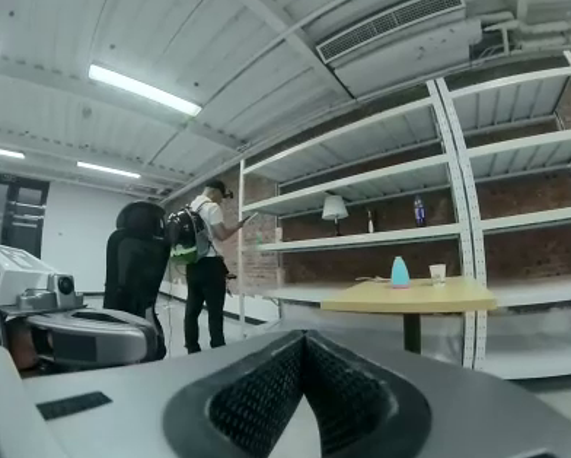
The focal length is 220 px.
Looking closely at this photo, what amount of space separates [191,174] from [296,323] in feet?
12.815

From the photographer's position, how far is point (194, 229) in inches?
59.97

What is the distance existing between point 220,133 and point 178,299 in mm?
3543

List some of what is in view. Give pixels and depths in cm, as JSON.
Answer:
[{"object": "wooden table", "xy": [456, 302], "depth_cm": 52.0}, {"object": "cup", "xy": [439, 272], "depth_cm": 79.8}, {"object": "teal cone", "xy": [399, 272], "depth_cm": 87.6}]

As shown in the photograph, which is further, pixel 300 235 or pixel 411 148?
pixel 300 235

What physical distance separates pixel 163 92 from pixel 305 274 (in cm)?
240.4

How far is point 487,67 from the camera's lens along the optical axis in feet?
4.109

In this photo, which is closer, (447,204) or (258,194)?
(447,204)

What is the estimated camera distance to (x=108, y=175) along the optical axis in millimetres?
4137

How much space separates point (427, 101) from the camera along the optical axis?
110.6 centimetres

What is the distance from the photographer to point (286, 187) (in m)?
2.738

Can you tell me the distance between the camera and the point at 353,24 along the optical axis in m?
1.425

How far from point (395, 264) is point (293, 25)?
6.049ft

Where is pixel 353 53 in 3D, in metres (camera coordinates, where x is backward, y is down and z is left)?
(-1.540, -1.530, -0.560)

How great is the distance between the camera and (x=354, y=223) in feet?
6.844

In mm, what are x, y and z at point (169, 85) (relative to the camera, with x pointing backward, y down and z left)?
(-2101, -1603, 1346)

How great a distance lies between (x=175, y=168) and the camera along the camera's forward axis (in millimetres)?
4377
